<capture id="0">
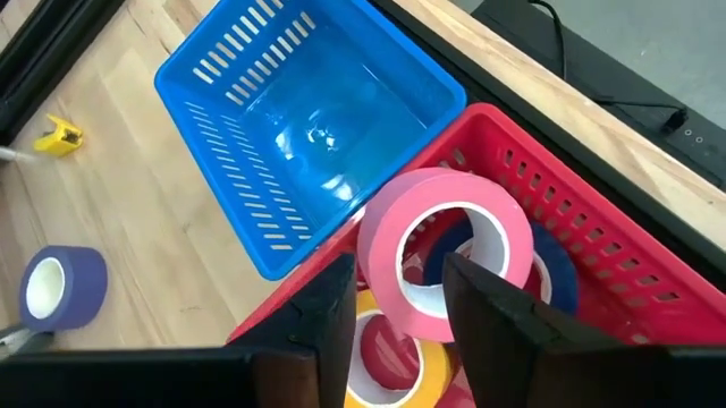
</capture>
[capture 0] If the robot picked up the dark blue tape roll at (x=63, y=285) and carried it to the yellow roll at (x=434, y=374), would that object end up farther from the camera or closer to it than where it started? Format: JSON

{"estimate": "closer"}

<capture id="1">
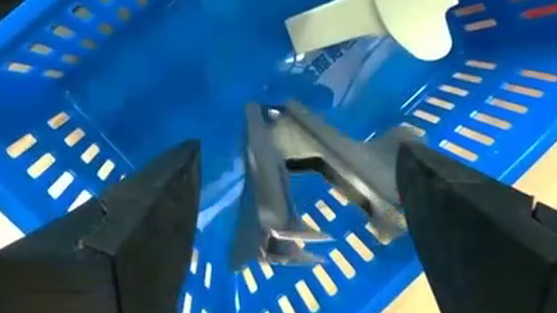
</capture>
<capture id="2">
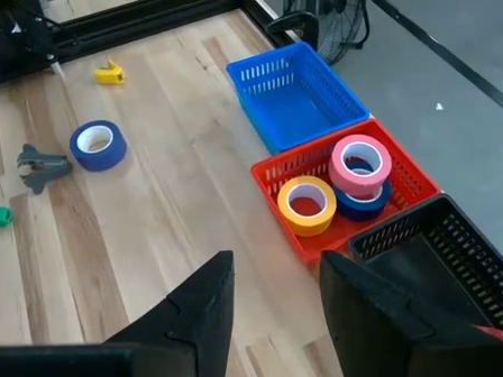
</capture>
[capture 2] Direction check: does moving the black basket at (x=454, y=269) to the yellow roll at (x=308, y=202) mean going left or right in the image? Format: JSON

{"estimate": "left"}

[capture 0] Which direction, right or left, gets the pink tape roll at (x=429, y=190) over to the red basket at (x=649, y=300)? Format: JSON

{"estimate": "right"}

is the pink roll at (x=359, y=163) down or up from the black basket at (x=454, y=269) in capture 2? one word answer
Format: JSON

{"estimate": "up"}

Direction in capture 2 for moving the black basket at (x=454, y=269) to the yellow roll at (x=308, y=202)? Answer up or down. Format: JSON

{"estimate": "up"}

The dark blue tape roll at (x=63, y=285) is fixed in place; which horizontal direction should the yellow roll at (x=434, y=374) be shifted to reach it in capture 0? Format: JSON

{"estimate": "left"}

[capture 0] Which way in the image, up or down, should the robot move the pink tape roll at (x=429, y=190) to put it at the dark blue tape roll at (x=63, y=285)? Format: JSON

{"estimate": "down"}

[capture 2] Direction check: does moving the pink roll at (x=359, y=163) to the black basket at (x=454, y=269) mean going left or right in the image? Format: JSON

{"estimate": "right"}

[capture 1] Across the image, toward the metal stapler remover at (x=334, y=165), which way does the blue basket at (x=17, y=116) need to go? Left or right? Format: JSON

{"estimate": "right"}

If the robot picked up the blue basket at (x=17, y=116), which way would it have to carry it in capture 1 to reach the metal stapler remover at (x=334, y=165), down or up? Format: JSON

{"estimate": "down"}

